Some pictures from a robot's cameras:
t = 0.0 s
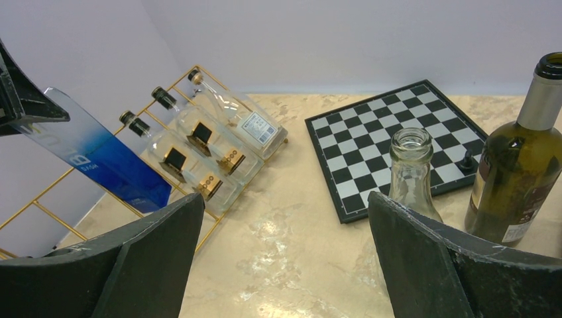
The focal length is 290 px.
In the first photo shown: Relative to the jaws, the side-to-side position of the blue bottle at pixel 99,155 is 0.29 m to the left.
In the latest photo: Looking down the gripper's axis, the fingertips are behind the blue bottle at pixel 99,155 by 0.23 m.
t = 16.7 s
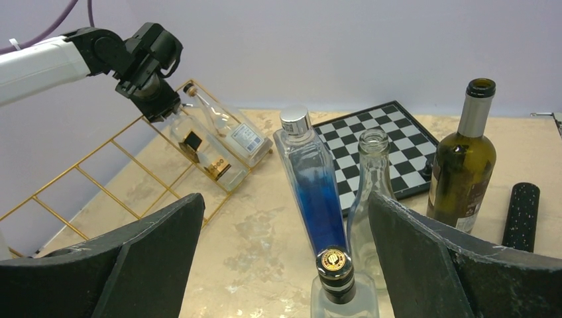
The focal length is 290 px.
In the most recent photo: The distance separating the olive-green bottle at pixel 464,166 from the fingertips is 0.33 m.
